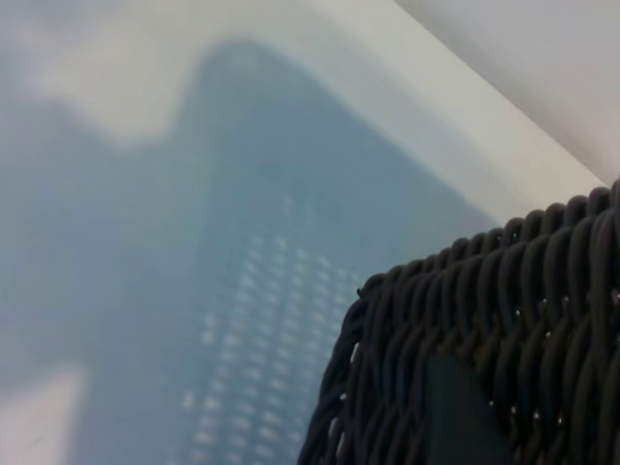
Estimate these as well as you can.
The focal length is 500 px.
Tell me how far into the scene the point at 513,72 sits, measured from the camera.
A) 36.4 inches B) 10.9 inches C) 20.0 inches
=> B) 10.9 inches
